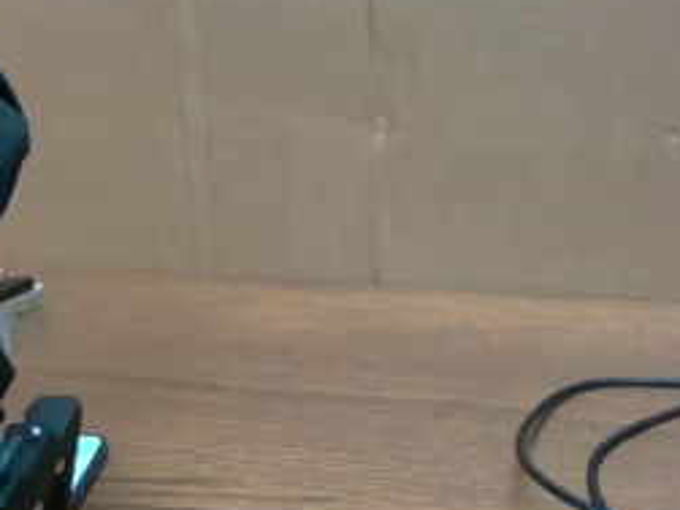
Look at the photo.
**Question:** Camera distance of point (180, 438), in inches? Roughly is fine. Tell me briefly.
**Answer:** Measured from the camera, point (180, 438) is 19 inches away.

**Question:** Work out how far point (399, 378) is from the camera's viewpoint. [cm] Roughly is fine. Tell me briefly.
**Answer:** In this image, the depth of point (399, 378) is roughly 53 centimeters.

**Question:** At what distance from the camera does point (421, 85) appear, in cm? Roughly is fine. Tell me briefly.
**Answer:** The camera sees point (421, 85) at a depth of 60 centimeters.

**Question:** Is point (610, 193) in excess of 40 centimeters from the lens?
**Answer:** Yes.

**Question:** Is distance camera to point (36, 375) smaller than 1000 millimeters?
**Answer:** Yes.

